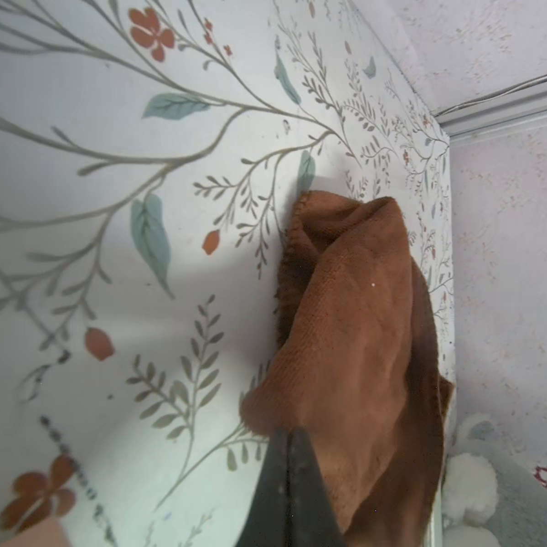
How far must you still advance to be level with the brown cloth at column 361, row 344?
50 mm
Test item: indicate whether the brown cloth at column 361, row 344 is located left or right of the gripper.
Right
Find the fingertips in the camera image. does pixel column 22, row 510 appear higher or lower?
Lower
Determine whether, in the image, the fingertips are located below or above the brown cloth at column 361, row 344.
Below
